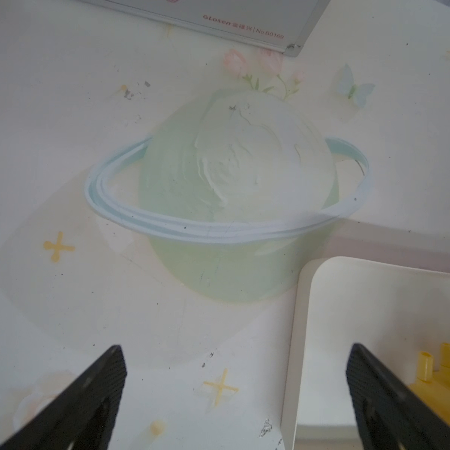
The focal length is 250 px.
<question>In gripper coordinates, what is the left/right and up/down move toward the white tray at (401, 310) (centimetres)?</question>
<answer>17.2 cm to the right, then 11.5 cm down</answer>
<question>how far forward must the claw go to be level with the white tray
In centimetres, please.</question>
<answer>13.5 cm</answer>
